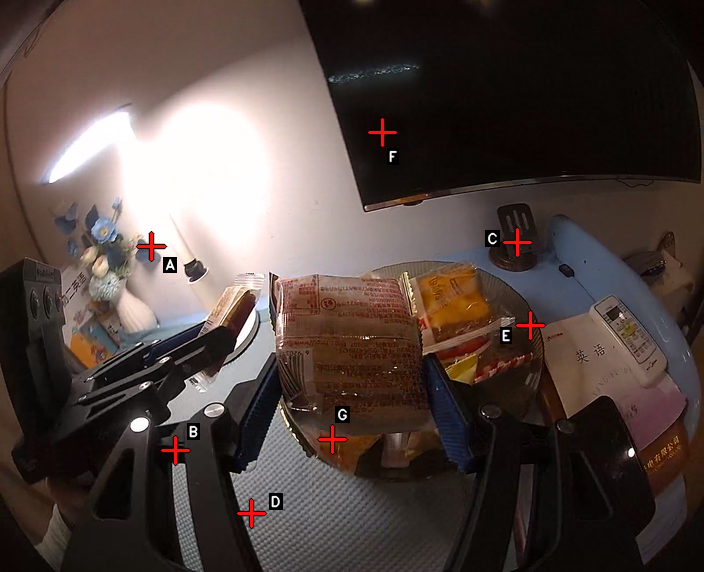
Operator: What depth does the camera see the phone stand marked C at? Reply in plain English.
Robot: Roughly 14.5 inches.
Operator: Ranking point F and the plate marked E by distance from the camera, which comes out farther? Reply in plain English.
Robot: Point F, by depth.
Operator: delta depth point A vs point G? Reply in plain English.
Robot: It's 11.3 inches deeper.
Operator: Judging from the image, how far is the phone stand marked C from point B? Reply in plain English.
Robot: About 18.1 inches apart.
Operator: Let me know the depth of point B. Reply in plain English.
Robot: I'd estimate 2.3 inches.
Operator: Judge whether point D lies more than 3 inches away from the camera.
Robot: yes
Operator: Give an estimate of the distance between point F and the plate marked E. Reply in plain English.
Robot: About 9.9 inches, straight-line.
